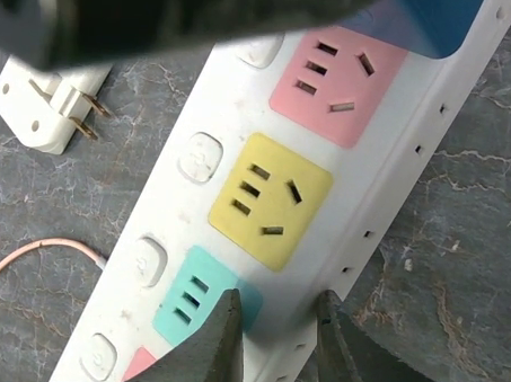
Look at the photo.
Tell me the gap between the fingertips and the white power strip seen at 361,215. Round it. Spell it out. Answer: four centimetres
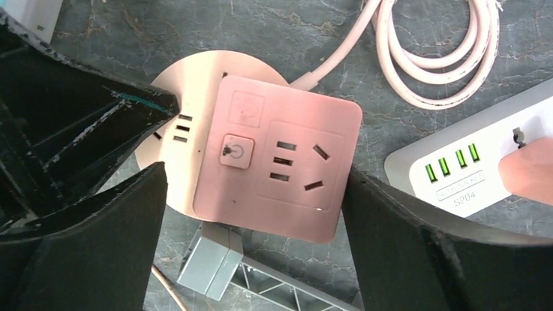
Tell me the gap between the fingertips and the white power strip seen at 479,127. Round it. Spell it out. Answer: sixteen centimetres
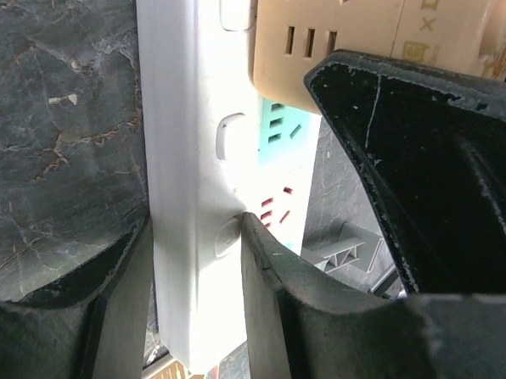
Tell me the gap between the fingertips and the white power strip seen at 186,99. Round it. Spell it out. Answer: six centimetres
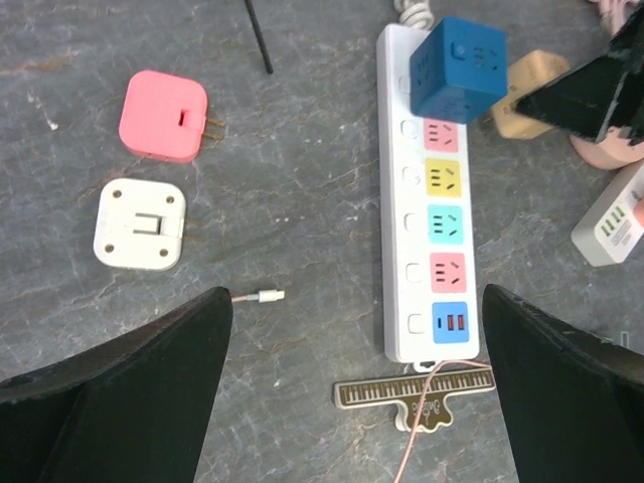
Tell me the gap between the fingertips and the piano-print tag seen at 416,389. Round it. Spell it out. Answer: twenty-five centimetres
